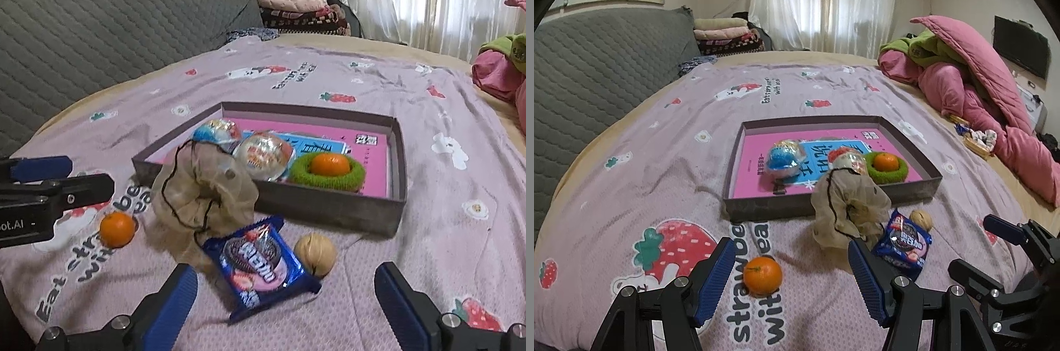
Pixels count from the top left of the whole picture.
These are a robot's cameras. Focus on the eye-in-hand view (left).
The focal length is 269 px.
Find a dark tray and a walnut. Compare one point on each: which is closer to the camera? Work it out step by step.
Dark tray: pixel (334, 212), depth: about 23.2 cm
Walnut: pixel (315, 248), depth: about 19.2 cm
Comparison: 19.2 < 23.2
Answer: walnut
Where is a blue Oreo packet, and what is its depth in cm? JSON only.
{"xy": [260, 267], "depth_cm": 18.5}
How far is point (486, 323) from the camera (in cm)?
15.2
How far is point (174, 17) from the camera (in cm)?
92.5
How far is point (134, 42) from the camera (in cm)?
77.0
